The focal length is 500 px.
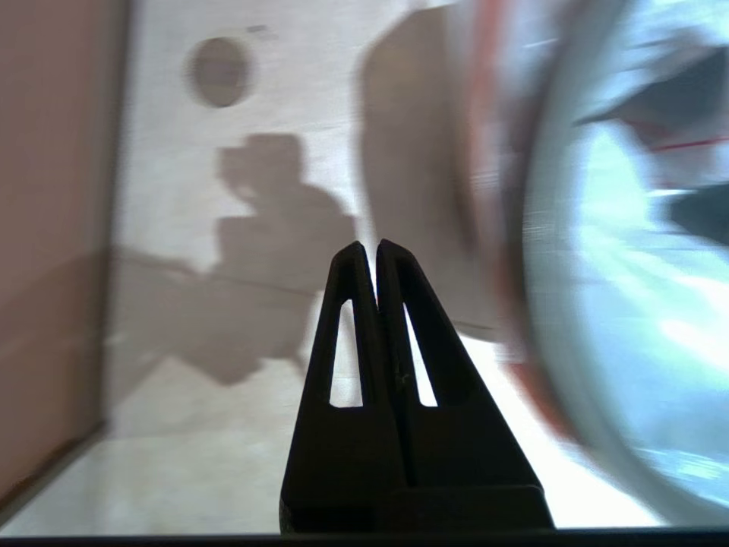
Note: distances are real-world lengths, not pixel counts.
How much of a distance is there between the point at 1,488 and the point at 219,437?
0.619 feet

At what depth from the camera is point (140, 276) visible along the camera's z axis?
464 millimetres

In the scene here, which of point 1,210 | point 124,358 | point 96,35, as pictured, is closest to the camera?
point 1,210

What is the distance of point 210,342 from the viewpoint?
0.474 meters

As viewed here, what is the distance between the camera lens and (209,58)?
0.431m

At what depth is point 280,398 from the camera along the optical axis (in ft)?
1.585

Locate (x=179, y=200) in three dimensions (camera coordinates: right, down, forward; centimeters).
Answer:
(-17.5, -6.8, 45.1)

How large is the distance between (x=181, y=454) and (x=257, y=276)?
20.9 cm

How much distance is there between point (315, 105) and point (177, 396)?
1.034 ft

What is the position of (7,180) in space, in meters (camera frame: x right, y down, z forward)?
(-0.242, -0.063, 0.314)

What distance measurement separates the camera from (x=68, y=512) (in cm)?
50.7

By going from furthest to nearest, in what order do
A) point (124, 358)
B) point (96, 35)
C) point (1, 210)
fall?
point (124, 358) → point (96, 35) → point (1, 210)

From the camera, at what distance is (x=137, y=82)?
43.4cm

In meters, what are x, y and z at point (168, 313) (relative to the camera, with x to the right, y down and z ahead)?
(-0.194, 0.039, 0.470)

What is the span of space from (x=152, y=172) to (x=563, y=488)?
0.498 metres

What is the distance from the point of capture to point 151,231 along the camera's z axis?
1.496 ft

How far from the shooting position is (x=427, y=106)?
435 mm

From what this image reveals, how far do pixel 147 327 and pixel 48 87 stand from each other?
231 millimetres

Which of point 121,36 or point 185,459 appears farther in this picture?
point 185,459

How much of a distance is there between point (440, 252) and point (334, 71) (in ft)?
0.611

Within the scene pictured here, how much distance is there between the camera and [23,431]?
0.376 meters

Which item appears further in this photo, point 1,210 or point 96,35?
point 96,35

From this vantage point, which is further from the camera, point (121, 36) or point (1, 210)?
point (121, 36)
